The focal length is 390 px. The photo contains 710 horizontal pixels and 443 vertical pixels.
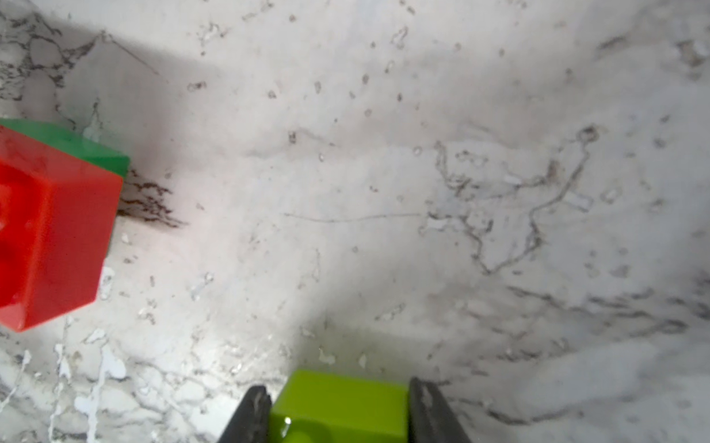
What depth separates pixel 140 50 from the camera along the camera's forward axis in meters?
0.105

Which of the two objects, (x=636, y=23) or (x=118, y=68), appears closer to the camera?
(x=636, y=23)

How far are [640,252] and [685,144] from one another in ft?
0.076

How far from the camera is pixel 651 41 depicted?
83 millimetres

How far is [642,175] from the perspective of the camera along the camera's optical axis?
87 mm

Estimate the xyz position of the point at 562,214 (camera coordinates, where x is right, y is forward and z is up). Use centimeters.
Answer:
(4.7, 9.1, 0.2)

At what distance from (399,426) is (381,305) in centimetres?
2.6

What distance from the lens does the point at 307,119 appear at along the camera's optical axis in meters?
0.099

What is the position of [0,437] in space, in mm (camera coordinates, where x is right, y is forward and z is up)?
(-125, 134, -71)

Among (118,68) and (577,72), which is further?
(118,68)

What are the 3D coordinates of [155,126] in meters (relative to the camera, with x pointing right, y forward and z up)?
(-0.058, 0.107, 0.026)

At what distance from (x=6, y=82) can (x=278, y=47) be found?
9.5 cm

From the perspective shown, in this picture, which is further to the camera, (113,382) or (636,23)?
(113,382)

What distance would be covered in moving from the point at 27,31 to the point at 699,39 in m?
0.178

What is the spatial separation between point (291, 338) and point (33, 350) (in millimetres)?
92

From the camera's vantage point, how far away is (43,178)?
0.072 meters

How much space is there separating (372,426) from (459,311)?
0.033 meters

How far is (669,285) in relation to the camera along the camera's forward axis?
89 millimetres

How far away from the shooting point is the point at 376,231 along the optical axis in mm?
100

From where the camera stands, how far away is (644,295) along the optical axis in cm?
9.1

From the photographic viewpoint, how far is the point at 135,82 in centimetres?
10.7
